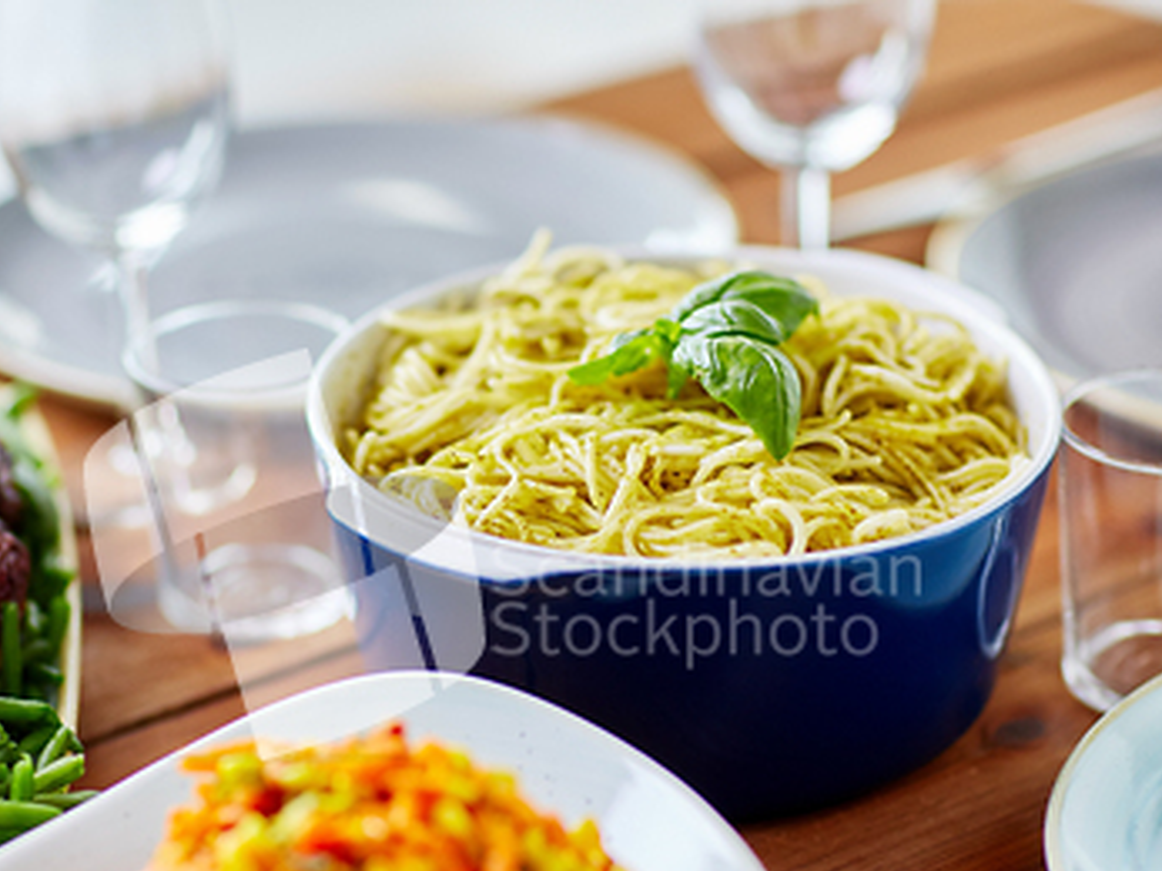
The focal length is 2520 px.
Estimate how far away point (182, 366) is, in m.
0.765
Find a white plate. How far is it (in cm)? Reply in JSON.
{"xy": [316, 239], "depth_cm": 100.1}
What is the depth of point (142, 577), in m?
0.825
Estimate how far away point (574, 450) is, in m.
0.694
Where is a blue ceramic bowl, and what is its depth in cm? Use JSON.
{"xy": [711, 624], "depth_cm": 63.7}
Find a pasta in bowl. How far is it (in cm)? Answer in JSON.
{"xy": [698, 510], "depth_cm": 67.3}
